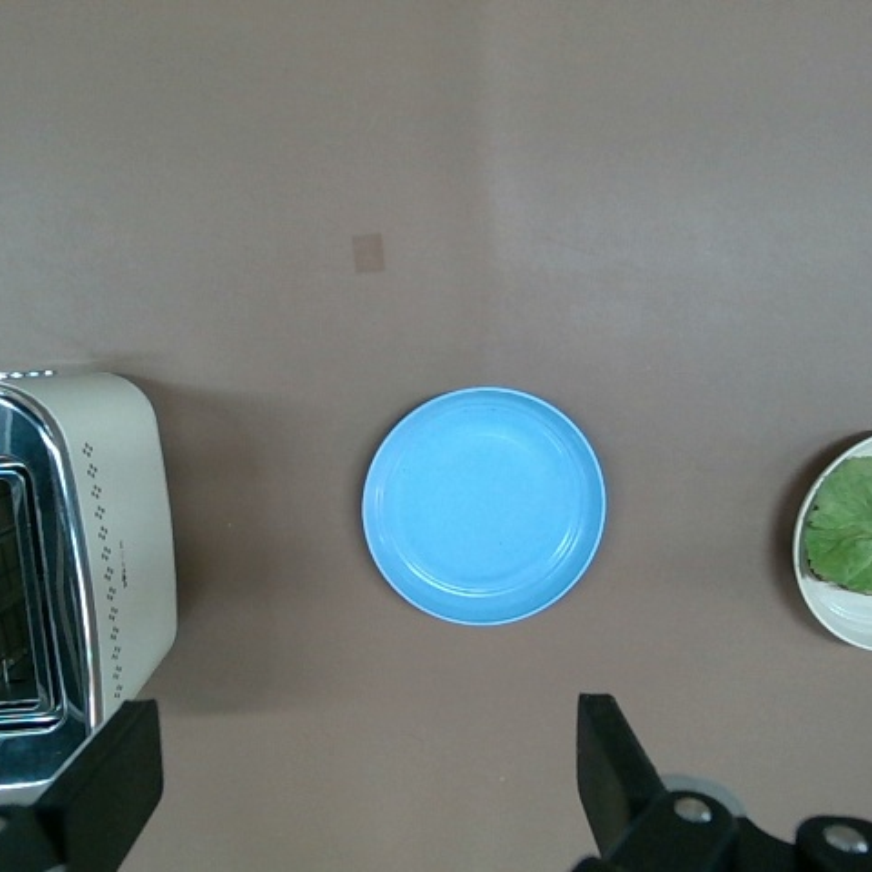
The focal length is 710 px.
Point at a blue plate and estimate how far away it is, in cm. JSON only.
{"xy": [482, 489], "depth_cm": 58.7}
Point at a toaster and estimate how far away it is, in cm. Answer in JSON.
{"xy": [35, 473], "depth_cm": 39.5}
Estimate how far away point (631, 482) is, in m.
0.599
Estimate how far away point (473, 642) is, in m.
0.613
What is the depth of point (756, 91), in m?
0.558
